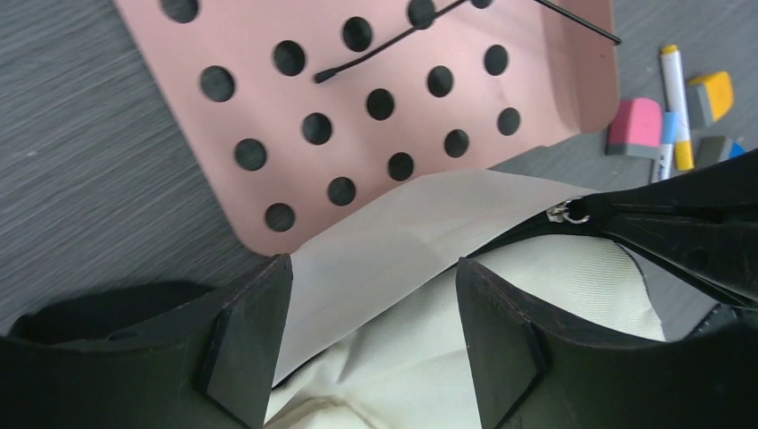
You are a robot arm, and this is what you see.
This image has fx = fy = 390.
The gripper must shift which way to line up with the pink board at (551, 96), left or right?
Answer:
Relative to the gripper, the pink board at (551, 96) is on the right.
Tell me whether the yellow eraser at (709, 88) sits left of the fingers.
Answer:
Nope.
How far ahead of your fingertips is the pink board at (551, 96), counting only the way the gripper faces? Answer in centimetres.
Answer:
Projected onto the approach axis, the distance from the fingertips to the pink board at (551, 96) comes to 16.3 cm.
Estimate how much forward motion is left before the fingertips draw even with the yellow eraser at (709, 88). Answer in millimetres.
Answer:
Along the gripper's pointing direction, the yellow eraser at (709, 88) lies ahead of the fingertips by 244 mm.
